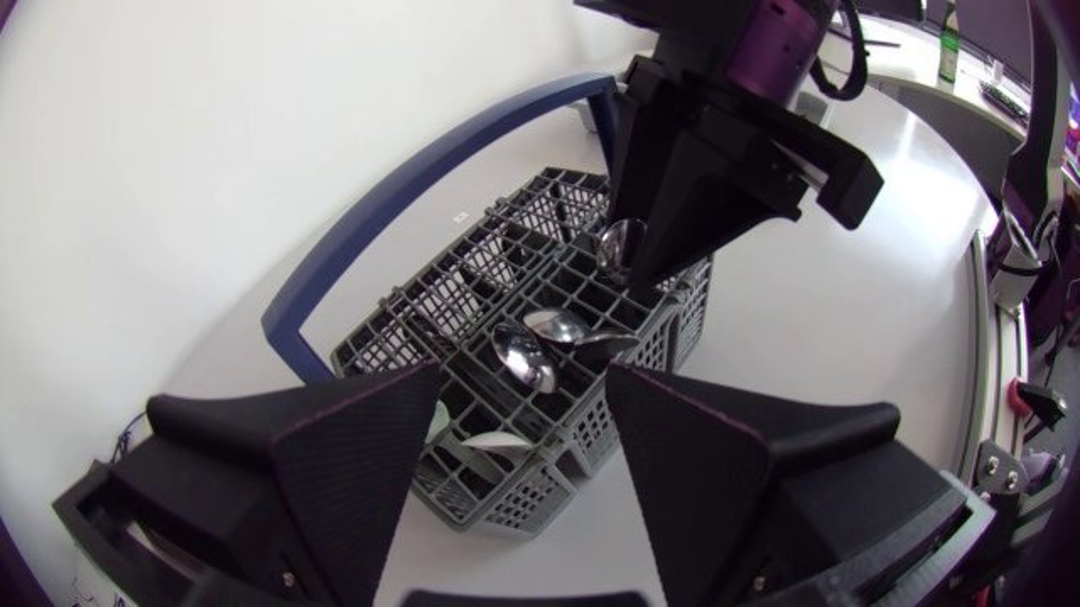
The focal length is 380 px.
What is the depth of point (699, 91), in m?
0.124
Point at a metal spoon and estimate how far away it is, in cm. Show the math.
Location: (518, 351)
Edge pixels: (497, 325), (554, 390)
Apparent size = √((554 − 497)² + (390 − 325)²) = 86 px
Physical size ≈ 3.7 cm
Depth = focal length × physical size ÷ apparent size = 380 × 3.7 ÷ 86 = 16.3 cm
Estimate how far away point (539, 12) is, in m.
0.754
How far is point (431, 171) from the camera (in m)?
0.138
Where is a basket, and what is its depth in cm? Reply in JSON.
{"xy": [515, 268], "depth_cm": 23.1}
